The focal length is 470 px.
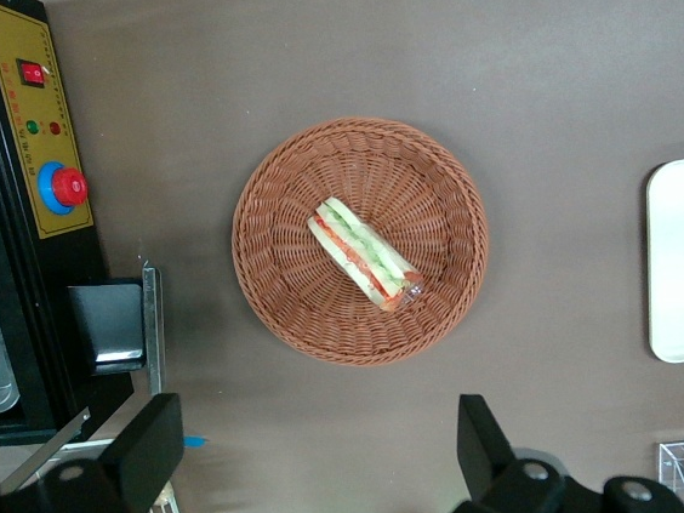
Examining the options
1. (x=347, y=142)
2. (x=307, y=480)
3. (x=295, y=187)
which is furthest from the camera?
(x=307, y=480)

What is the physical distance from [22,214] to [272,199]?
0.25 meters

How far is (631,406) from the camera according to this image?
63.2cm

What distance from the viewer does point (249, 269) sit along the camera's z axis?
0.56 meters

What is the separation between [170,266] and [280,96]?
0.26 metres

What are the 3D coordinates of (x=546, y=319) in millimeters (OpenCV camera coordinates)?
(268, 83, 607)

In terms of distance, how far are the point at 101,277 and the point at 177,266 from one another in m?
0.09

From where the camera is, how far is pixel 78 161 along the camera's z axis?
570mm

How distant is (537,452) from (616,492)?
0.65 metres

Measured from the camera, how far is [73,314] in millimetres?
537

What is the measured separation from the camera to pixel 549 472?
102mm

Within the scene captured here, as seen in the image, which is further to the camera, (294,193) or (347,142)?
(294,193)

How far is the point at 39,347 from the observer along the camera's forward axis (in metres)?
0.48

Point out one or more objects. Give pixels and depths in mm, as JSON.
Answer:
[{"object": "basket", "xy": [285, 197], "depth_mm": 571}, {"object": "sandwich", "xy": [364, 251], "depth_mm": 503}]

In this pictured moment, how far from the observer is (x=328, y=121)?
0.50 m

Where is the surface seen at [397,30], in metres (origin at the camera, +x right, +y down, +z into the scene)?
(0.063, -0.257, 0.529)

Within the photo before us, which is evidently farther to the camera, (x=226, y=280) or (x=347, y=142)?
(x=226, y=280)

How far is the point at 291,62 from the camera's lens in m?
0.55
